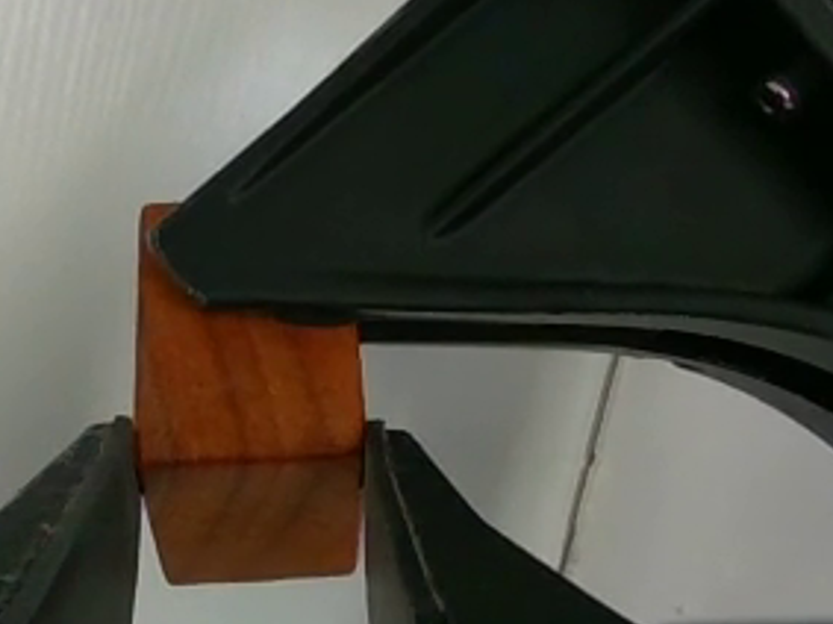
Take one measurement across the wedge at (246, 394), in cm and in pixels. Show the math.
Actual span ≈ 2.9 cm
Edge pixels: (136, 394), (363, 394)
Span in the image = 363 - 136 = 227 px
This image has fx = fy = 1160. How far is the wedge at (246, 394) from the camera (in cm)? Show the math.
Distance = focal length · actual span / span in the image = 1160 · 2.9 / 227 = 14.8 cm
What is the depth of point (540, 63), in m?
0.15
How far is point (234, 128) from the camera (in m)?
0.34
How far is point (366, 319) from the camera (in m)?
0.15
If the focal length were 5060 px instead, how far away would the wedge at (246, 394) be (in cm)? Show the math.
Distance = focal length · actual span / span in the image = 5060 · 2.9 / 227 = 64.6 cm
